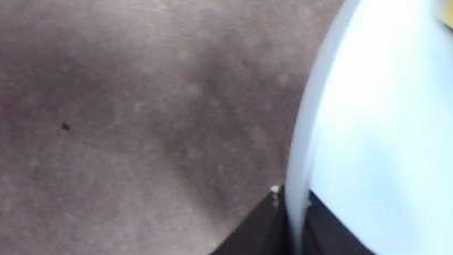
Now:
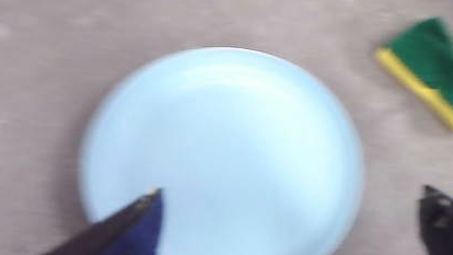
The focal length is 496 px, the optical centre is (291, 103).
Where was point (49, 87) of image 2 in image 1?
out of view
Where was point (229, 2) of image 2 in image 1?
out of view
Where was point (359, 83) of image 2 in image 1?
[304, 15]
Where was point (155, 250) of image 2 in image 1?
on the gripper
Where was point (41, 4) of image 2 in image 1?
out of view
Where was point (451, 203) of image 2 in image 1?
on the gripper
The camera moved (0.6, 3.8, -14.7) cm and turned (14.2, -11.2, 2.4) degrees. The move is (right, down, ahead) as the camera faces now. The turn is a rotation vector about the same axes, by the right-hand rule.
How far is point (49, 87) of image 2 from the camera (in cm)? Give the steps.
Match in image 1: out of view, so can't triangulate
Depth: about 41.1 cm
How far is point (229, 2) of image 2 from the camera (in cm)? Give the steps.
Match in image 1: out of view, so can't triangulate
Depth: about 48.6 cm
